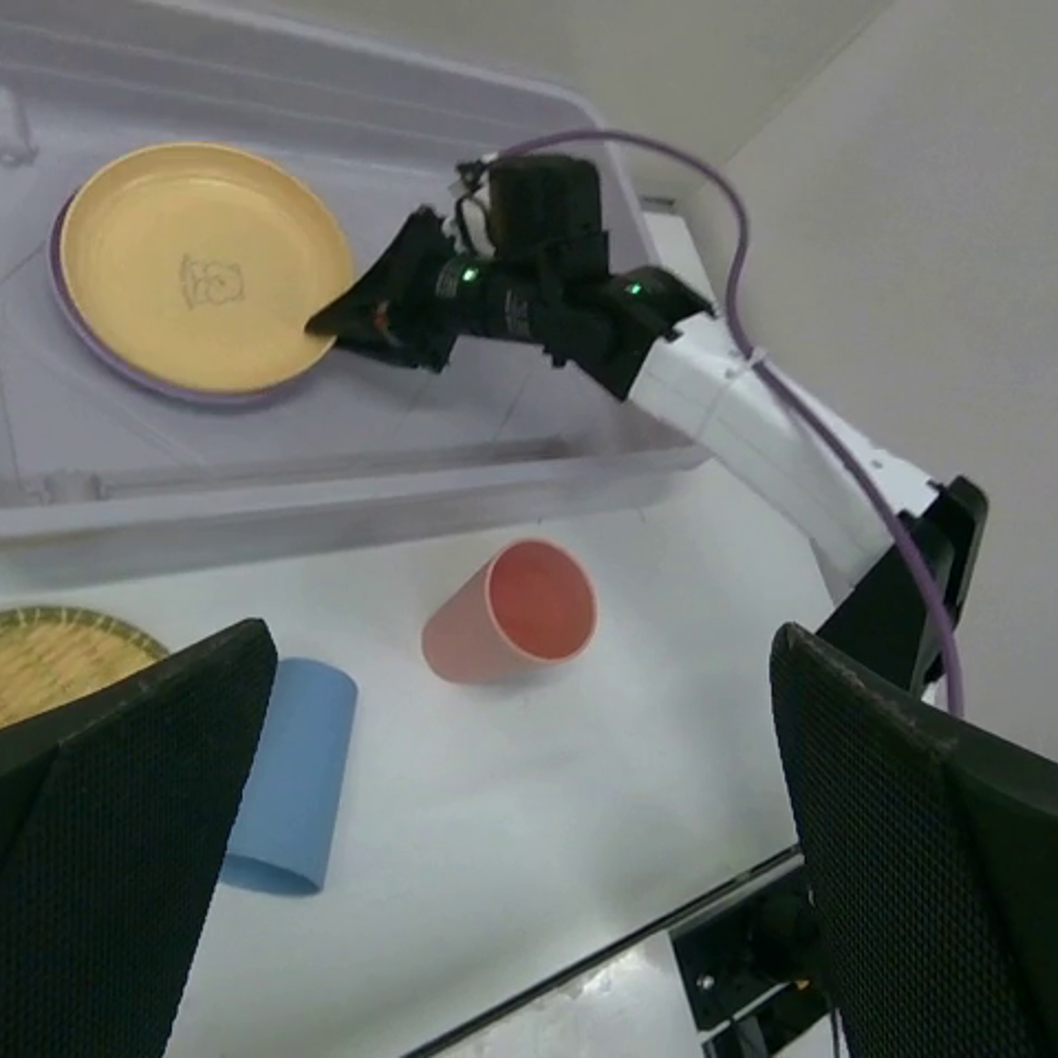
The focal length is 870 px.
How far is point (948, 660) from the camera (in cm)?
46.0
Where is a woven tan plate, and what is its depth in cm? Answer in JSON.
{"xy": [5, 666], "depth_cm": 49.7}
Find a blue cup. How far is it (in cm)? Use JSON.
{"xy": [278, 843], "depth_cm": 48.0}
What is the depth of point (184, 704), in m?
0.113
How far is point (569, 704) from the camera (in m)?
0.716
